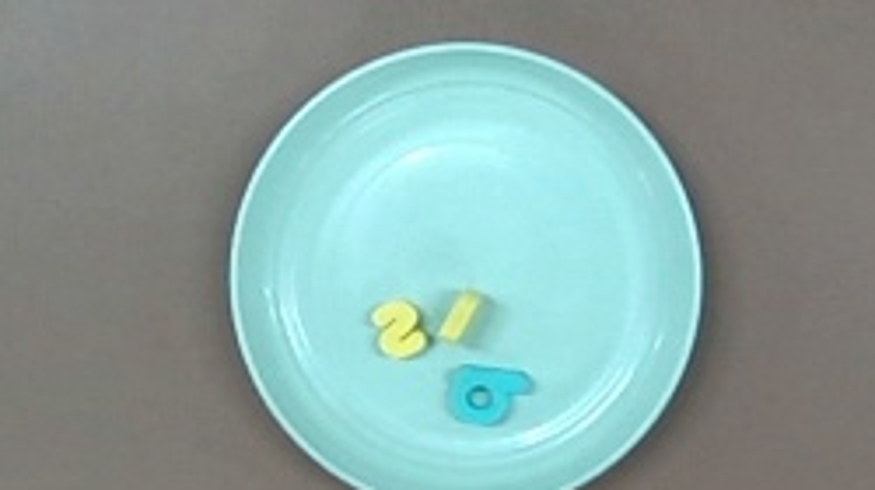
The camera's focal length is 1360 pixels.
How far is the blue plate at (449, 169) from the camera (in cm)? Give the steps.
True size ≈ 20.0 cm
Edge pixels: (301, 444), (632, 112)
Apparent size = √((632 - 301)² + (444 - 112)²) = 469 px
Depth = focal length · true size / apparent size = 1360 · 20.0 / 469 = 58.0 cm
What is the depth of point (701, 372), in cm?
59.5
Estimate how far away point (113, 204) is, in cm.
60.0
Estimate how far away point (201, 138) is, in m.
0.59
